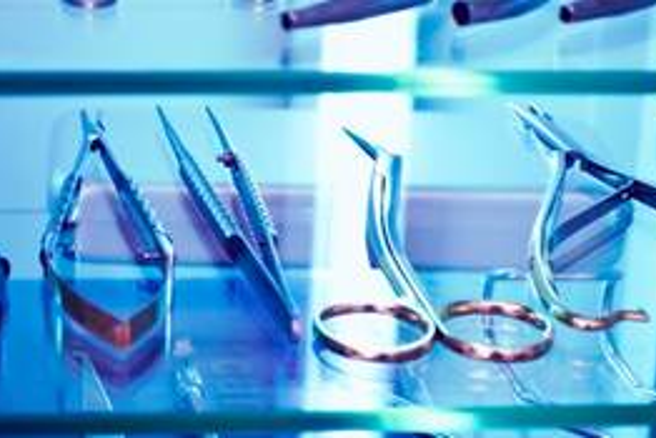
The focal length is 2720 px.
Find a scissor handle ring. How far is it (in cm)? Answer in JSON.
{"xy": [376, 354], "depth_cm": 61.8}
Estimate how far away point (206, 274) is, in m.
0.66
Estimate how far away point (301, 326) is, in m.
0.64
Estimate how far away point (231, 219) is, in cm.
67.0
